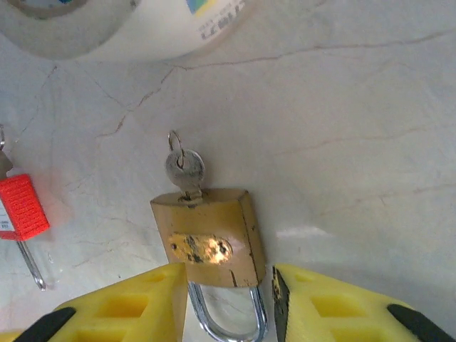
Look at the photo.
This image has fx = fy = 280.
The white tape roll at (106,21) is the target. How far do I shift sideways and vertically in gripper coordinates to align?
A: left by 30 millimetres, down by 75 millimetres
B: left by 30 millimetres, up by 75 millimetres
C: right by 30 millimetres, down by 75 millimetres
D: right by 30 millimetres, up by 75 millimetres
B: left by 30 millimetres, up by 75 millimetres
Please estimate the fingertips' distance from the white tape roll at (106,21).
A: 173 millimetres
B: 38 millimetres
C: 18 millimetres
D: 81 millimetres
D: 81 millimetres
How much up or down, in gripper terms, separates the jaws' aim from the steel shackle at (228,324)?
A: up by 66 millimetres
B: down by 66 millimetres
B: down by 66 millimetres
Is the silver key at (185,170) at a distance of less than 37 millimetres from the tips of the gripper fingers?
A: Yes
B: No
B: No
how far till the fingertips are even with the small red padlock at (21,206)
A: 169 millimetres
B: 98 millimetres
B: 98 millimetres
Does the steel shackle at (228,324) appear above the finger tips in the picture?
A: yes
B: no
B: no
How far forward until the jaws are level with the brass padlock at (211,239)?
22 millimetres.
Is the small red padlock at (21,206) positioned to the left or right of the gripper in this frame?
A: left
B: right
A: left
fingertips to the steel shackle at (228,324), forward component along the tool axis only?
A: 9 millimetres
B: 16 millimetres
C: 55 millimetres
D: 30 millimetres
D: 30 millimetres
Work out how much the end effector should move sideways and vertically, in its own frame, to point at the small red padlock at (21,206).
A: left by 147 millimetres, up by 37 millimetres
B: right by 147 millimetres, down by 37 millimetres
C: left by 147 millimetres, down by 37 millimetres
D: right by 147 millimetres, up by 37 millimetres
C: left by 147 millimetres, down by 37 millimetres
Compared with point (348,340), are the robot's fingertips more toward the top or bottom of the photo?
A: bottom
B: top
B: top
